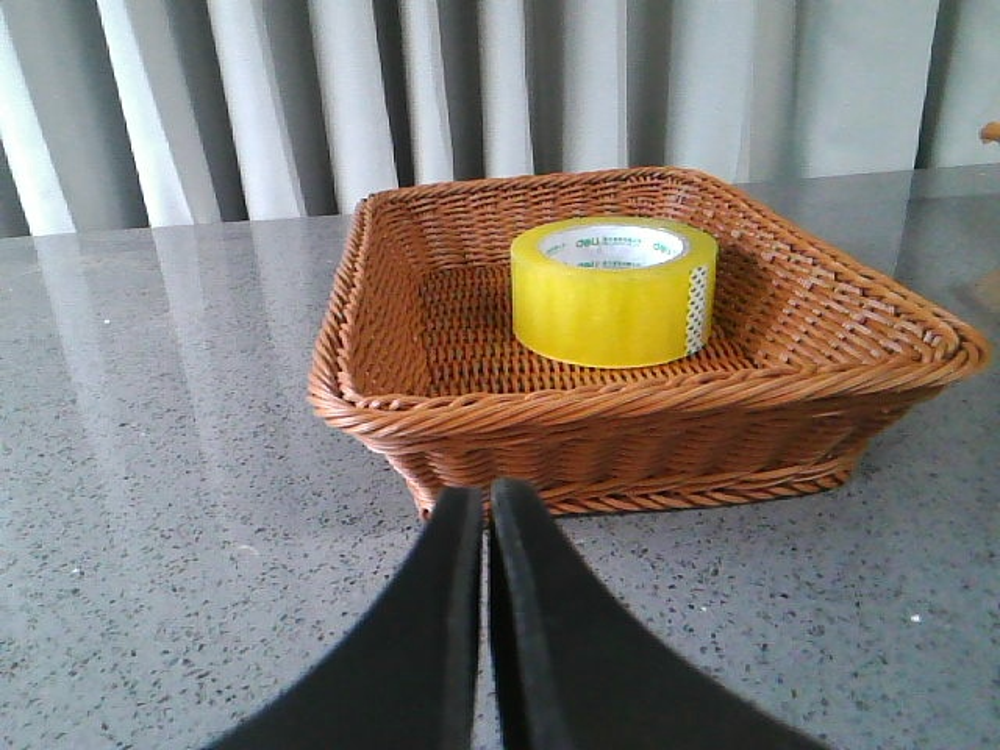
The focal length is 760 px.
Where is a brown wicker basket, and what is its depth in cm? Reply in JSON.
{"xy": [821, 352], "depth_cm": 35.2}
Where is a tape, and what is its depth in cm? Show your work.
Pixel: (610, 289)
Opposite edges: (513, 291), (713, 291)
Span in pixels = 713 - 513 = 200 px
Actual span ~ 10.7 cm
Depth = focal length * actual span / span in pixels = 760 * 10.7 / 200 = 40.7 cm
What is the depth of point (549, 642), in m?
0.071
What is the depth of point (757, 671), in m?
0.237
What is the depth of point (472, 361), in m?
0.426
